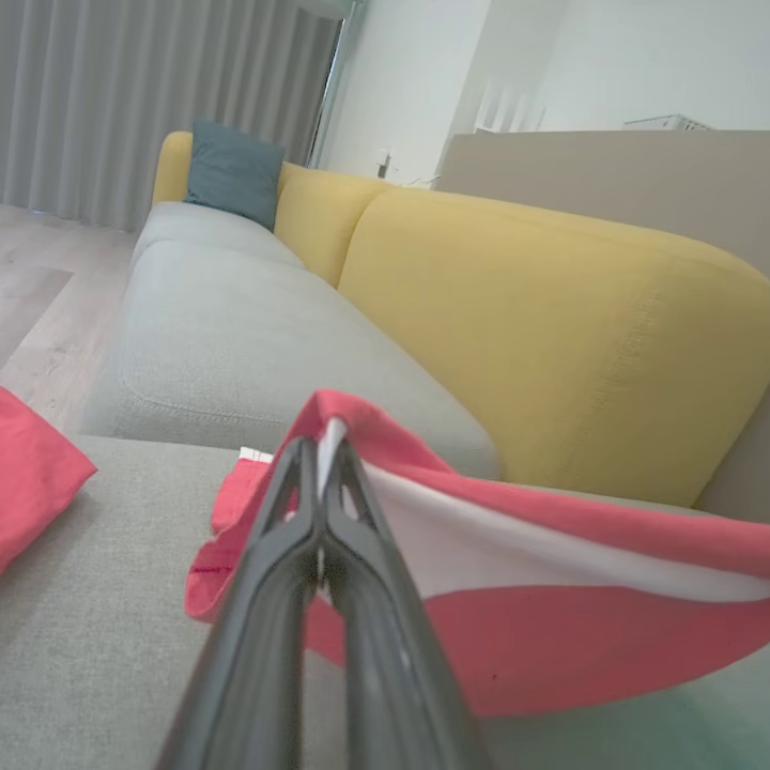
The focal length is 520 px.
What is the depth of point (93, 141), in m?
3.21
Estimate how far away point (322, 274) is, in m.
1.81
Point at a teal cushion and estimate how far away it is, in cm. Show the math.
Location: (232, 170)
Endpoints: (191, 158), (277, 188)
Span in pixels = √((277 - 191)² + (188 - 158)²) = 91 px
True span ≈ 44.1 cm
Depth = focal length × true span / span in pixels = 520 × 44.1 / 91 = 252.0 cm
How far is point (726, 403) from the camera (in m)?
0.72
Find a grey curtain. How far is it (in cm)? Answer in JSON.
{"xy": [37, 97], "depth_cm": 304.1}
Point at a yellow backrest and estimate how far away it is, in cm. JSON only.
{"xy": [553, 342], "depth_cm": 75.7}
